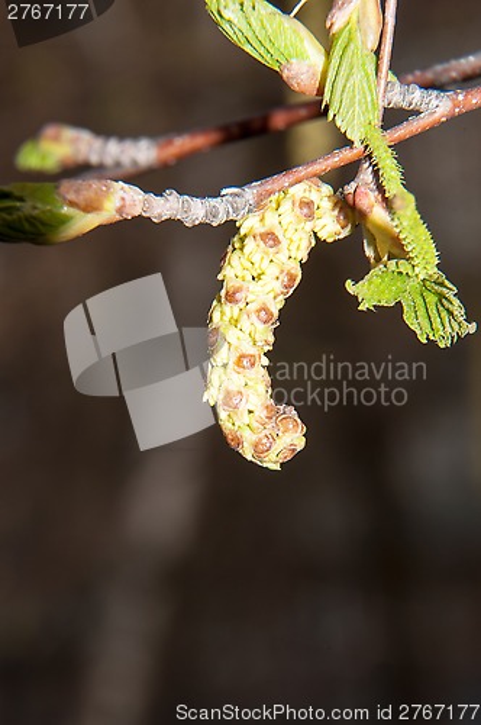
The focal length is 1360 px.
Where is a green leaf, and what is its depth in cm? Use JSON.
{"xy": [351, 83], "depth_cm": 13.7}
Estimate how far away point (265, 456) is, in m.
0.147
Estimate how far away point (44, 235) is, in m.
0.127
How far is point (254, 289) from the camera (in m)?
0.150
